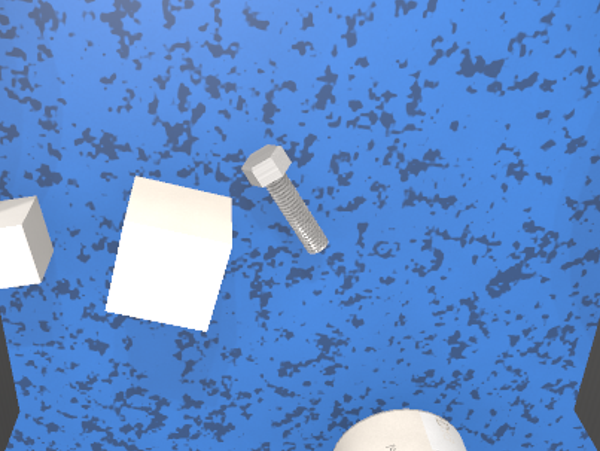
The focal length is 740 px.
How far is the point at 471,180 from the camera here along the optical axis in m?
0.25

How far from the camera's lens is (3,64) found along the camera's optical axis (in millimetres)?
215

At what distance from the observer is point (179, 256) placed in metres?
0.21

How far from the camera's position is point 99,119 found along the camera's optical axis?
8.87 inches

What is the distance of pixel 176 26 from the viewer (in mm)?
215

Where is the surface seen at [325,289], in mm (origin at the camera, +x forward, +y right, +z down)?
(262, 9, 23)

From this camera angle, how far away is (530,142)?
243 millimetres

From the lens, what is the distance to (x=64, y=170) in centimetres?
23.2

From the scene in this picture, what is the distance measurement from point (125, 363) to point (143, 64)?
0.11 meters

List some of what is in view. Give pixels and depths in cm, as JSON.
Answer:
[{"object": "cube", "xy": [171, 255], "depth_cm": 21.4}, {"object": "bolt", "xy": [285, 194], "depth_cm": 23.3}, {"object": "block", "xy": [5, 243], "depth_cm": 21.9}]

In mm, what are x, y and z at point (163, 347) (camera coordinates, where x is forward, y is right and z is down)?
(267, -50, 45)

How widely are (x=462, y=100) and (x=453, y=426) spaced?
13.0 cm

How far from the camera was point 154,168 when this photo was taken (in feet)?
0.77
